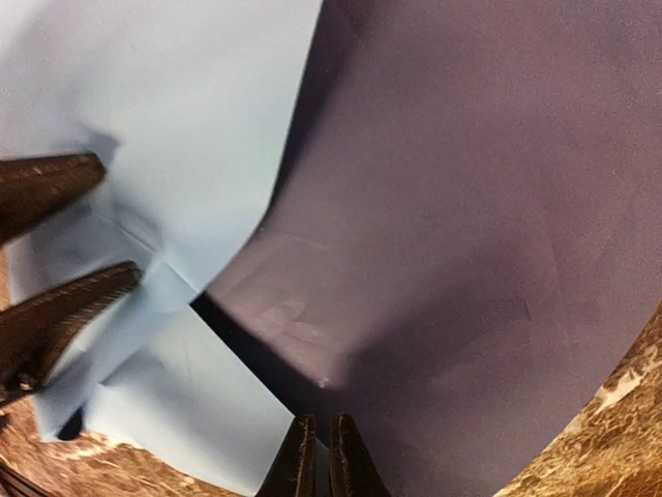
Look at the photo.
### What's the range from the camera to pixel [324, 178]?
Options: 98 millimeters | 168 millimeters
98 millimeters

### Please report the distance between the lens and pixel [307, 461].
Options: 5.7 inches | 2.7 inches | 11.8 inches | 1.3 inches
2.7 inches

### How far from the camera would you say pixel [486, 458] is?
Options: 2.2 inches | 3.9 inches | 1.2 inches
3.9 inches

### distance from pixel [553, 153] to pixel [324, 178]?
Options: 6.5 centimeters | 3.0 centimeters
6.5 centimeters

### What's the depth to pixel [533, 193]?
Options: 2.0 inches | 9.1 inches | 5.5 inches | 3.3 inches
3.3 inches

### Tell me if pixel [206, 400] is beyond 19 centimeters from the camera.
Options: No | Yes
No

